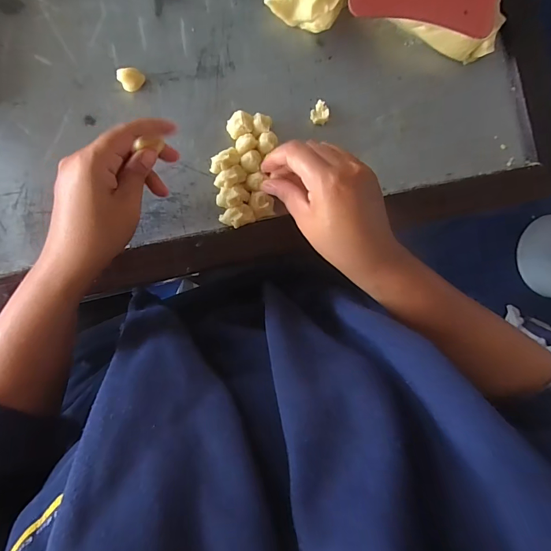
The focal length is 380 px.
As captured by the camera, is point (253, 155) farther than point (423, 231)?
No

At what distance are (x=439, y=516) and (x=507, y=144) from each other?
39.8 cm

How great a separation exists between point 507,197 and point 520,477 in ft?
4.357

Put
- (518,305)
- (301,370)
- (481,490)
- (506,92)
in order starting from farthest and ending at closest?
(518,305)
(506,92)
(301,370)
(481,490)

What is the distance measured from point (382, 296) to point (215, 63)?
27.5cm

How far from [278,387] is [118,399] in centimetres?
9.8

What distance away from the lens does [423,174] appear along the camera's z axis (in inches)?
16.39

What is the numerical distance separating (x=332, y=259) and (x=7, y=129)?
32.1cm

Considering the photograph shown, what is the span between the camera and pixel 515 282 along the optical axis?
1.286 metres

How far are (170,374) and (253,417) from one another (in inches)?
2.38

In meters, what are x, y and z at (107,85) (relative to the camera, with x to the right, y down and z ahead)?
(-0.161, -0.182, 0.341)

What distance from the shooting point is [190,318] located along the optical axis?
0.334 m

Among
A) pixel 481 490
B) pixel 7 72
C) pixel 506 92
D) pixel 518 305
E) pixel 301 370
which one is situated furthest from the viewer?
pixel 518 305

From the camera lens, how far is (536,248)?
3.998 feet

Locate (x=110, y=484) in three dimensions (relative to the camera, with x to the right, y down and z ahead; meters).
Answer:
(-0.079, 0.098, 0.179)

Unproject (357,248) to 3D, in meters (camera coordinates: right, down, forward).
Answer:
(0.064, -0.023, 0.312)

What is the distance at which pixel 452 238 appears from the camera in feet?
4.355

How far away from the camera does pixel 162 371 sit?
9.81 inches

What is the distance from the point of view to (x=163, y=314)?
33.1cm

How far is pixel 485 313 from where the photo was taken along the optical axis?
338 mm

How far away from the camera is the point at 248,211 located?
0.365 meters

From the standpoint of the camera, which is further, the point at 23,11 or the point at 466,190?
the point at 466,190

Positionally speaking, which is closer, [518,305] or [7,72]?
[7,72]
